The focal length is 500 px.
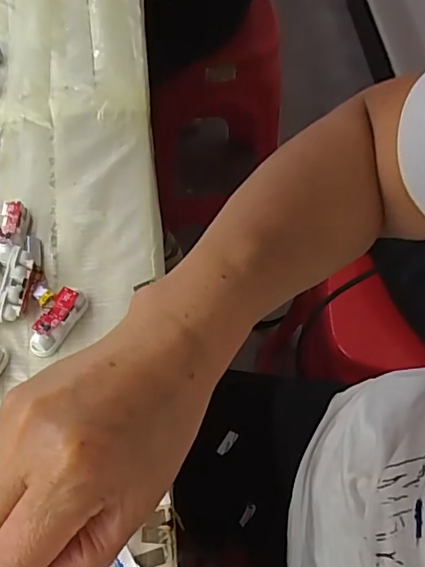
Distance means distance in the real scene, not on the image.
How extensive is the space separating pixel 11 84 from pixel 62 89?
2.26 inches

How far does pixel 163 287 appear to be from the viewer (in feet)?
0.798

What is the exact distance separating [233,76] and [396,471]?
3.120 feet

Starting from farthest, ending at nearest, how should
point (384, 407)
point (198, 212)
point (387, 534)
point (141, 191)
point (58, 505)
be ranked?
1. point (198, 212)
2. point (141, 191)
3. point (384, 407)
4. point (387, 534)
5. point (58, 505)

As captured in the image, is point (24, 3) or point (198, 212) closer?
point (24, 3)

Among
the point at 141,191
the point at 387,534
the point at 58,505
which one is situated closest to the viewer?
the point at 58,505

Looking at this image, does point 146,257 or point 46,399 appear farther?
point 146,257

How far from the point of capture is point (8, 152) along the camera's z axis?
0.501 m

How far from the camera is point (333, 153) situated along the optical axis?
0.307m

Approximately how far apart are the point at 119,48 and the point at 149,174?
17.9cm

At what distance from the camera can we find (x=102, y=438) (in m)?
0.163

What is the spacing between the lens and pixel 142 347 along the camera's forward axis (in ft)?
0.682

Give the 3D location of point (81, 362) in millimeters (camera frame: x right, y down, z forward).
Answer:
(-54, 33, 198)

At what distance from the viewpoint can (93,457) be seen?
0.158 metres

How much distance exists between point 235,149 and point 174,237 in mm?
459

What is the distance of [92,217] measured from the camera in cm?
45.7

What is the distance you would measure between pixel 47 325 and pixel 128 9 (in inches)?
16.35

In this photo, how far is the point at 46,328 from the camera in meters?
0.365

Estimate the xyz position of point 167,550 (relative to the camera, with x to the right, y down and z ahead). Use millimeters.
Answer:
(-28, 171, 294)

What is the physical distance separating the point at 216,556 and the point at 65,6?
0.695m

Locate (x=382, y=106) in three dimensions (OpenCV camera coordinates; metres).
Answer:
(0.089, -0.091, 0.328)

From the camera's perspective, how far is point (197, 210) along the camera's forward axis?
1386 mm
